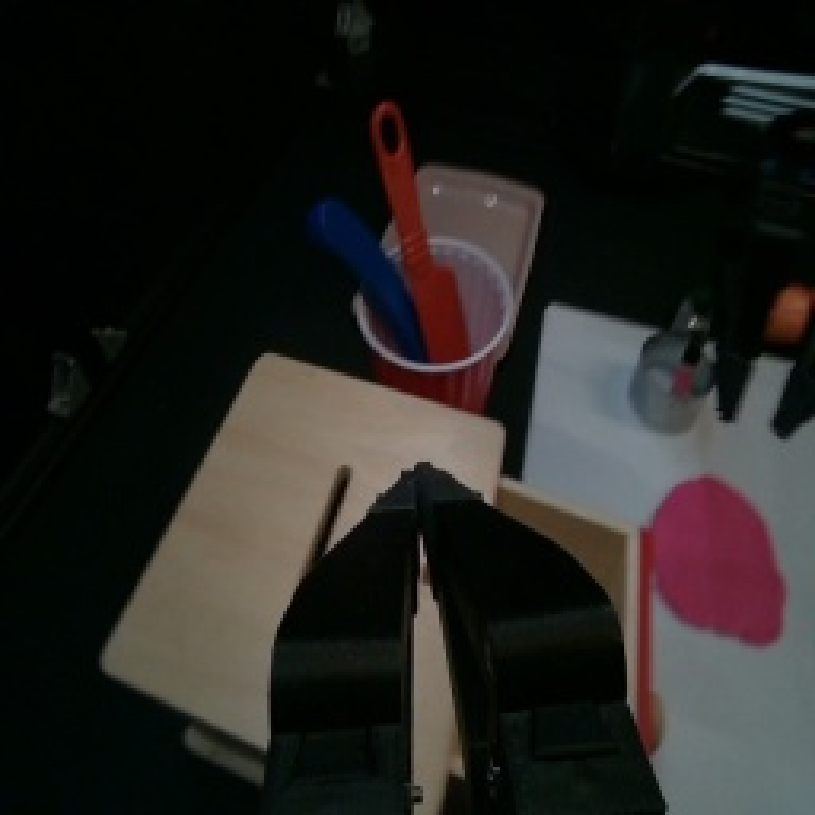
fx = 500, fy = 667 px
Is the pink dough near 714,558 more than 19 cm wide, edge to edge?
Nope.

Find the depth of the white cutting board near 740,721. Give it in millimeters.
From the viewpoint of this photo, the white cutting board near 740,721 is 312 mm away.

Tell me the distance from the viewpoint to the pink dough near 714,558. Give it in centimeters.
The z-distance from the camera to the pink dough near 714,558 is 36.9 cm.

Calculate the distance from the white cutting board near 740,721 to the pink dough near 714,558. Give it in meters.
The vector from the white cutting board near 740,721 to the pink dough near 714,558 has a length of 0.088 m.

